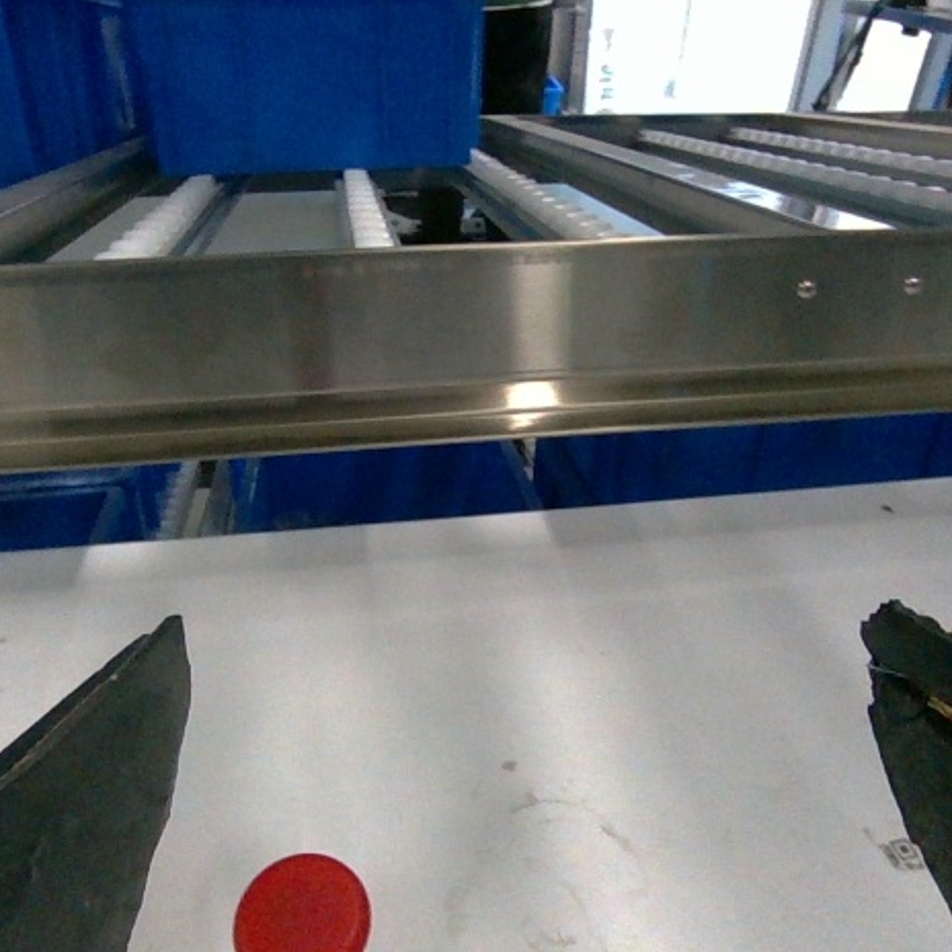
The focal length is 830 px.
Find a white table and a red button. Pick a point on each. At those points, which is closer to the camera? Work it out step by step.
White table: at (596, 643), depth: about 40.9 cm
Red button: at (300, 905), depth: about 22.9 cm
Compare the depths: 22.9 < 40.9
Answer: red button
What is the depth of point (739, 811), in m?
0.335
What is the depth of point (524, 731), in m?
0.367
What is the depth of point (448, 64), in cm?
79.1
